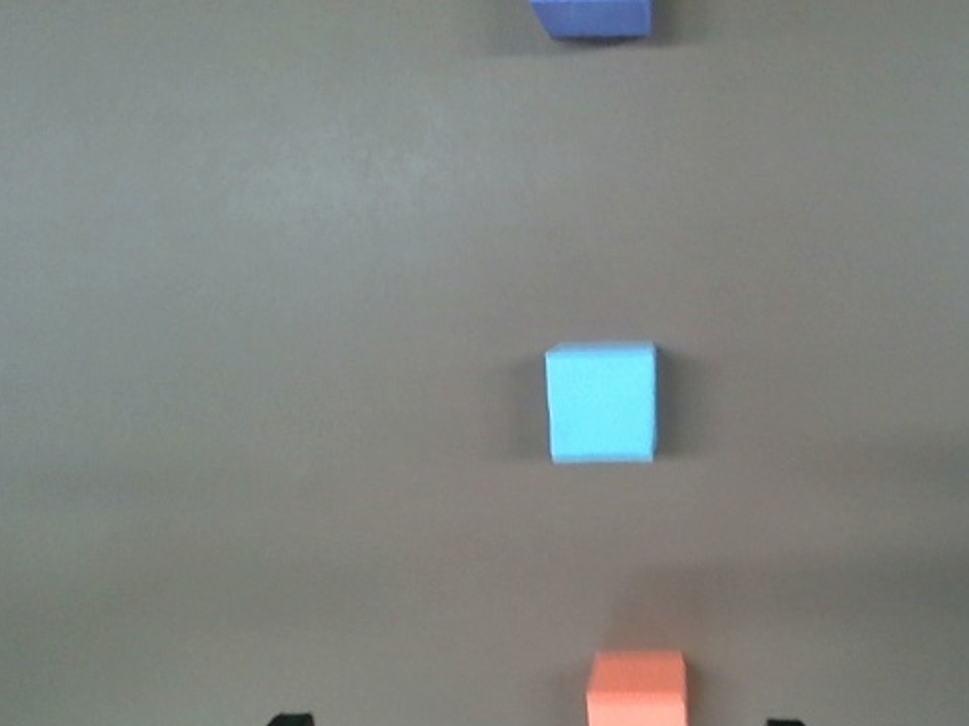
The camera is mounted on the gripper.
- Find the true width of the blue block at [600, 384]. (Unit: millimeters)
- about 61mm
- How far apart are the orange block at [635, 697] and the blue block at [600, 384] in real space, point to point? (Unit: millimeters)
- about 198mm
